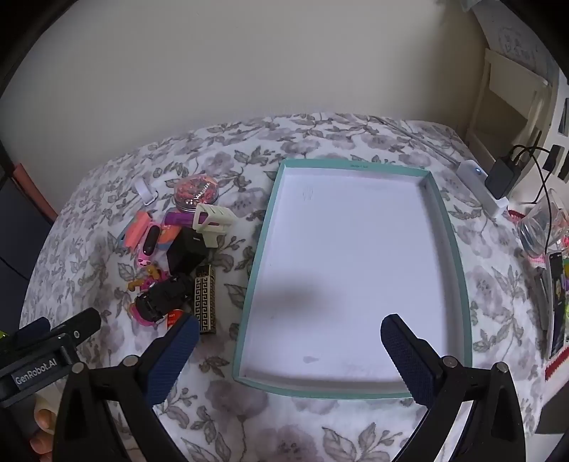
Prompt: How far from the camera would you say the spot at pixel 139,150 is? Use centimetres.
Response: Roughly 50.5 cm

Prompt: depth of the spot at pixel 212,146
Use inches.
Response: Roughly 16.4 in

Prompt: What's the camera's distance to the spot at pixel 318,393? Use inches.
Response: Roughly 6.2 in

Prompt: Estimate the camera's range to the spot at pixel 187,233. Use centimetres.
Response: Roughly 23.9 cm

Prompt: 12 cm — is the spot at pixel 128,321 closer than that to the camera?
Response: No

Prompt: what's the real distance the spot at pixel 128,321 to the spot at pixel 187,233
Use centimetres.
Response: Roughly 15.6 cm

